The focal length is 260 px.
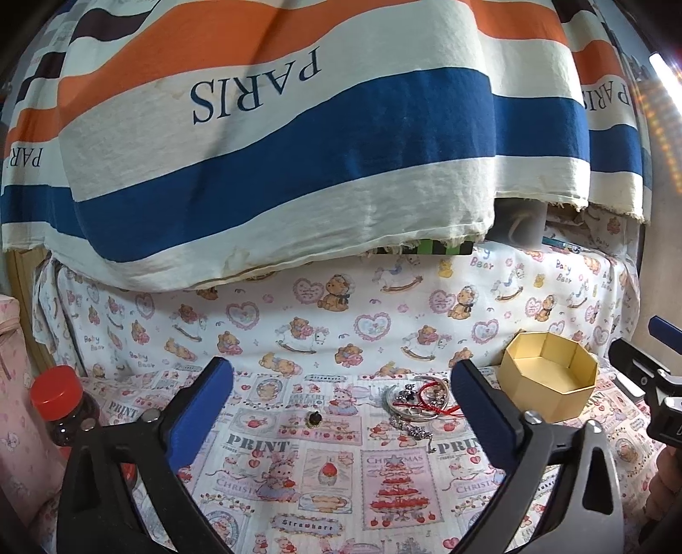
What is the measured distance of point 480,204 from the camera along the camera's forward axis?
0.142 meters

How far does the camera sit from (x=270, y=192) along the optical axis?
0.167 metres

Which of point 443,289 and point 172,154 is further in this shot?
point 443,289

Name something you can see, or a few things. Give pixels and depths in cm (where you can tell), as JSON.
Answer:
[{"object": "red cap", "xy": [58, 392]}, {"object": "printed cloth", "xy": [324, 469], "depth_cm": 15.9}, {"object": "small dark bead", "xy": [314, 419], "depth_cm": 20.8}]

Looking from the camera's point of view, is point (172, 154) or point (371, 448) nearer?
point (172, 154)

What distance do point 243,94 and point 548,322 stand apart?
1.384 ft

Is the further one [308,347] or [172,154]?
[308,347]

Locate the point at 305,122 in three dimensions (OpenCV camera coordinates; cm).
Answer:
(-2.3, -11.0, 15.2)

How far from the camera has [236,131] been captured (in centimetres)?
17.4

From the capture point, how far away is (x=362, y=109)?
132 millimetres

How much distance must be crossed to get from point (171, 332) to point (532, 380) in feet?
1.282

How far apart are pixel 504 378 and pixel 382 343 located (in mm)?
144

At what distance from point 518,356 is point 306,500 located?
0.295m

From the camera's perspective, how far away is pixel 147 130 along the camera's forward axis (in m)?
0.126

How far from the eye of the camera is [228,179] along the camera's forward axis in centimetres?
18.2

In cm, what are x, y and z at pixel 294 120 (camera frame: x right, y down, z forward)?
(-3.2, -11.6, 15.7)

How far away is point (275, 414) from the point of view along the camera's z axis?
0.215m

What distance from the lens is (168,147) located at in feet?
0.471
